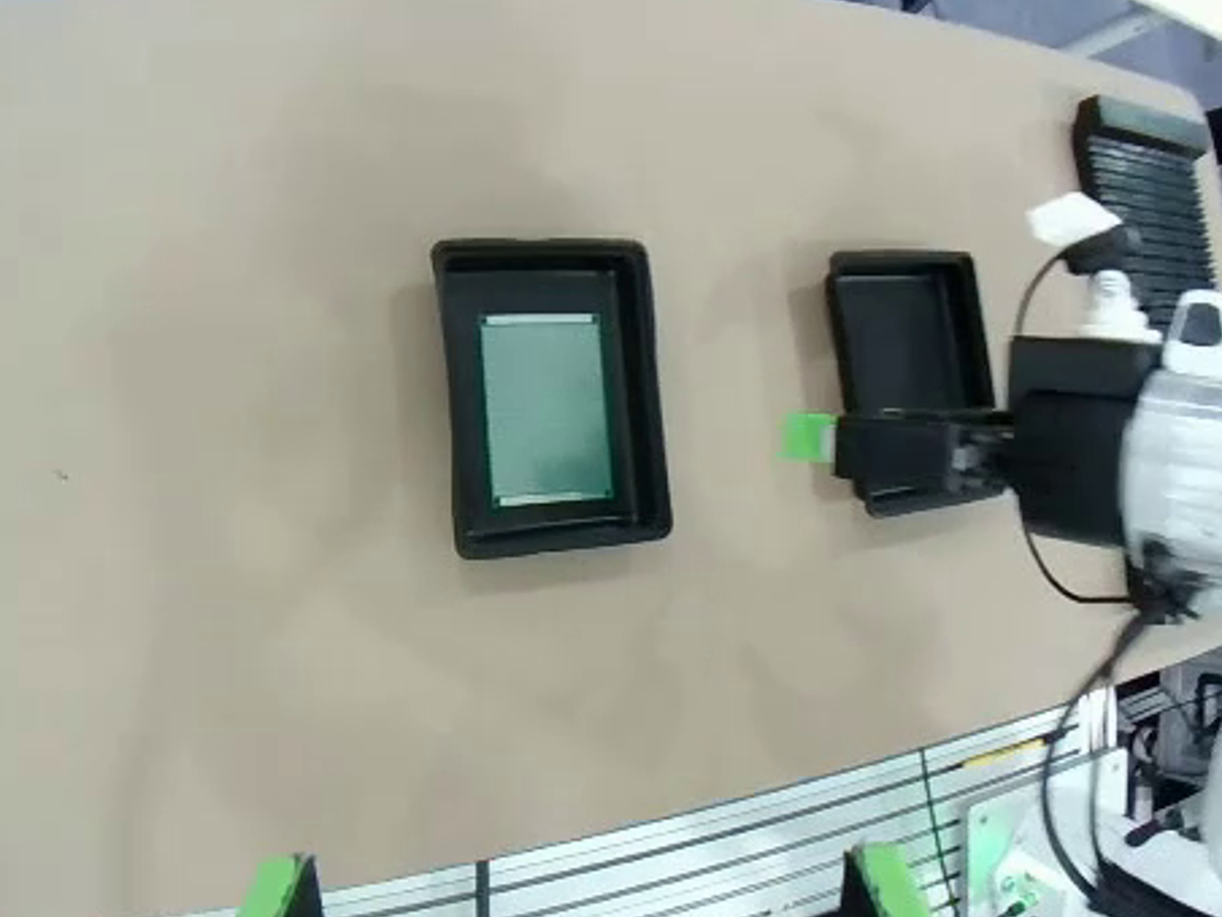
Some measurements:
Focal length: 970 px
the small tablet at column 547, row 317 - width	129 millimetres
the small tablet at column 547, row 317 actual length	188 millimetres
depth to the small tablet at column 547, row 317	602 millimetres
